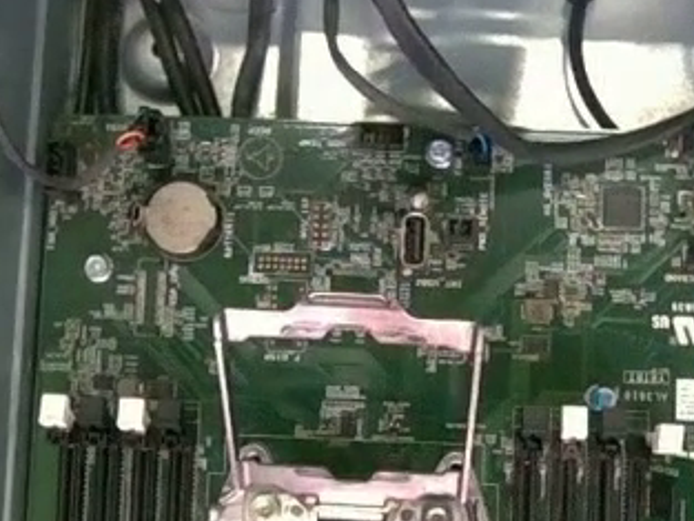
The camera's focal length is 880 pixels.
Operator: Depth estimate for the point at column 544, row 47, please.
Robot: about 26.6 cm
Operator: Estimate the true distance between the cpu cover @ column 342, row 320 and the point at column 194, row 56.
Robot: about 9.2 cm
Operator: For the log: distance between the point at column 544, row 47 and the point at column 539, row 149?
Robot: about 4.9 cm
